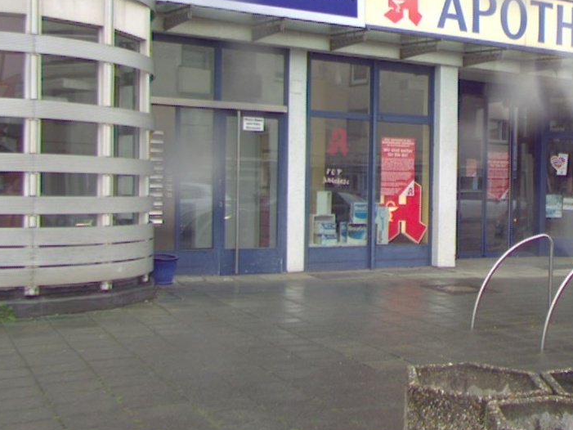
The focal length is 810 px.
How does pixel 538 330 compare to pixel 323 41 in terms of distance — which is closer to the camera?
pixel 538 330

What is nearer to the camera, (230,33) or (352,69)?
(230,33)

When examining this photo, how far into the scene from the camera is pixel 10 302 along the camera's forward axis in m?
7.73

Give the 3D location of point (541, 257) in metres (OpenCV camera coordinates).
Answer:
(4.56, 0.73, 14.04)

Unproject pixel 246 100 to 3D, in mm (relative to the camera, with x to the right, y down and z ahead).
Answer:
(-588, -1703, 12702)

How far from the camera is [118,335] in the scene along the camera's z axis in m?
6.91

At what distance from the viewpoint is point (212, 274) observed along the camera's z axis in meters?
10.9

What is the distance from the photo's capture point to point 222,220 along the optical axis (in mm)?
10999

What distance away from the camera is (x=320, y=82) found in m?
14.0

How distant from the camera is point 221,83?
1255 cm

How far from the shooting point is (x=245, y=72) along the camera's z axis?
12.7 metres

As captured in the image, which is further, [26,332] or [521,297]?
[521,297]

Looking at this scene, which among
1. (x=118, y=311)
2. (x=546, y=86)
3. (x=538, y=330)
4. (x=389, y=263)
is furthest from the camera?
(x=546, y=86)

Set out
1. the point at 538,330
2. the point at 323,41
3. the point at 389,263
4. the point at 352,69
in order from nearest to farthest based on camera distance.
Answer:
the point at 538,330 < the point at 323,41 < the point at 389,263 < the point at 352,69

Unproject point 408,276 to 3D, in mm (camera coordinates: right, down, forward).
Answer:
(1686, 814, 11020)

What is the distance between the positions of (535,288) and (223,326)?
16.0 feet

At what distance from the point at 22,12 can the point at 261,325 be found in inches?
140

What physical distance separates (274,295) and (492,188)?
262 inches

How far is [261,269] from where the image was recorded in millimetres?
11257

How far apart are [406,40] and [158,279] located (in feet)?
16.2

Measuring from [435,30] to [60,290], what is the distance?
21.9ft

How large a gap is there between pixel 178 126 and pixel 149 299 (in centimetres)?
280

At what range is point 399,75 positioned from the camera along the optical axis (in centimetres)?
1252
